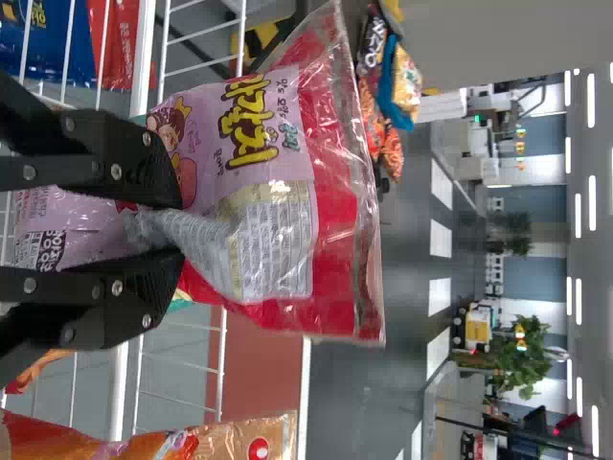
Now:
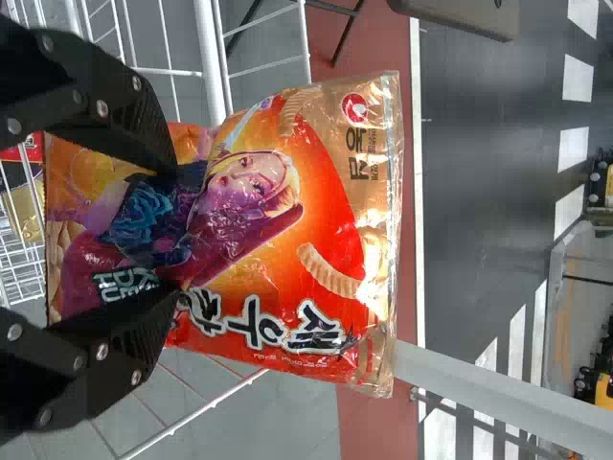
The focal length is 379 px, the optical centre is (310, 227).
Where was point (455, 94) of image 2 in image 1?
hidden
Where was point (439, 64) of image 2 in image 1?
hidden
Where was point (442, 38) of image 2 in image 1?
hidden
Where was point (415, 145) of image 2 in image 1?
hidden
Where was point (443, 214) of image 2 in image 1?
[329, 355]
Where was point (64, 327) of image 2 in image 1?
on the gripper
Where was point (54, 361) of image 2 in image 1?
on the gripper
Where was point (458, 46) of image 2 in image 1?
hidden
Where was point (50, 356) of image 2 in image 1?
on the gripper
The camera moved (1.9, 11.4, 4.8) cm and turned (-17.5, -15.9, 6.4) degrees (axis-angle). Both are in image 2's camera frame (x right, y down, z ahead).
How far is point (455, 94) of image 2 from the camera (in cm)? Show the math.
Match in image 1: hidden, so can't triangulate
Estimated depth: about 255.8 cm
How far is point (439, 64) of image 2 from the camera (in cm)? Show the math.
Match in image 1: hidden, so can't triangulate
Estimated depth: about 236.2 cm
